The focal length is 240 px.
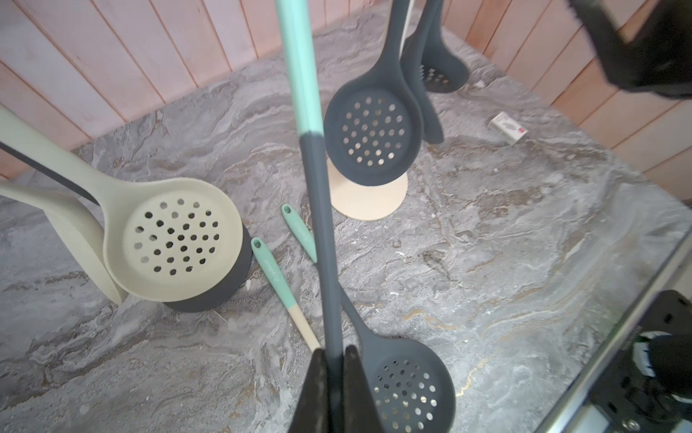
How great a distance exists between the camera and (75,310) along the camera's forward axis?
31.7 cm

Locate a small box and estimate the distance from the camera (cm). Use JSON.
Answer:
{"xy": [508, 127], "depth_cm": 42.5}

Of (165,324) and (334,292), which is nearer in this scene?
(334,292)

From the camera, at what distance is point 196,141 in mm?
422

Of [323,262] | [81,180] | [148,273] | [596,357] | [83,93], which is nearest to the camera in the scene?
[323,262]

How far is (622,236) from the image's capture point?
0.363 metres

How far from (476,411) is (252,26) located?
68.2 centimetres

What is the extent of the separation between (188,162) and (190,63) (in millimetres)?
195

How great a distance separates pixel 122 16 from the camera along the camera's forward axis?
363 millimetres

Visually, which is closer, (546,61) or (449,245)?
(449,245)

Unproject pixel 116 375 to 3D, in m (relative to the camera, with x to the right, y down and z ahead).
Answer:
(-0.268, 0.172, 0.289)

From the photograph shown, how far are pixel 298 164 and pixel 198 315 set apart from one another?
0.822 ft

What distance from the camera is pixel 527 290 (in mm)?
332

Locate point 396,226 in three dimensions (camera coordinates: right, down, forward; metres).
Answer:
(0.086, 0.008, 0.366)

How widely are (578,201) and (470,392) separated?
1.082 feet

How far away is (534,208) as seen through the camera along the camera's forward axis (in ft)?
1.247

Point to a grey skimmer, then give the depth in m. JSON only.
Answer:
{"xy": [316, 195], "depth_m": 0.066}

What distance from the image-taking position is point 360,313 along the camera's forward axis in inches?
12.55

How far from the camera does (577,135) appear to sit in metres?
0.439
